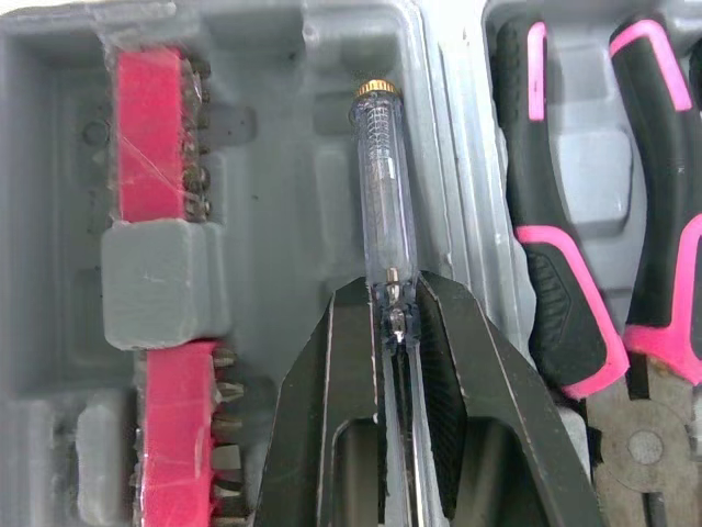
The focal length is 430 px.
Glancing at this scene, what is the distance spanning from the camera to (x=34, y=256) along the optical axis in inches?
4.12

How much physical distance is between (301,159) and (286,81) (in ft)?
0.072

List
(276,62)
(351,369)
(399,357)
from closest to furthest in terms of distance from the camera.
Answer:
(351,369), (399,357), (276,62)

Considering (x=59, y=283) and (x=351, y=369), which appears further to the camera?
(x=59, y=283)

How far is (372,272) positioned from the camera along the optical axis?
0.093 m

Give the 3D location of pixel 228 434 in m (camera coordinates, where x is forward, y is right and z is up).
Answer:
(0.102, -0.029, -0.041)

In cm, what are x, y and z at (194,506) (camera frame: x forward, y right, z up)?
(9.4, -3.4, -5.4)

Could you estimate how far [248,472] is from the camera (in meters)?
0.102

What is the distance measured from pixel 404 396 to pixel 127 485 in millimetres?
67

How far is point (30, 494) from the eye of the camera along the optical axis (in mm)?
97

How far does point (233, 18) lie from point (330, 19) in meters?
0.024

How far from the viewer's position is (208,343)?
0.100 metres

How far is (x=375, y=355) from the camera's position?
0.067 metres

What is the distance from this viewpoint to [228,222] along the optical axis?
0.367 feet

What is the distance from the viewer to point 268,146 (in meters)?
0.115

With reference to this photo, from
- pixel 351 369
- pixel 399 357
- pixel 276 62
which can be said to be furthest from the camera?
pixel 276 62

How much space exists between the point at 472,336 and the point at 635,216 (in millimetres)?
75

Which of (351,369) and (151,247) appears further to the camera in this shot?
(151,247)

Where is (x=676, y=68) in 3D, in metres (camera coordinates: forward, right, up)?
(0.105, 0.081, 0.048)

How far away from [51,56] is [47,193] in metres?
0.035

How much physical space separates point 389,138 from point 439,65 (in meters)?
0.023

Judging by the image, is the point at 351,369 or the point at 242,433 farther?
the point at 242,433

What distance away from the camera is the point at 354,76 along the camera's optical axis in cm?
11.4
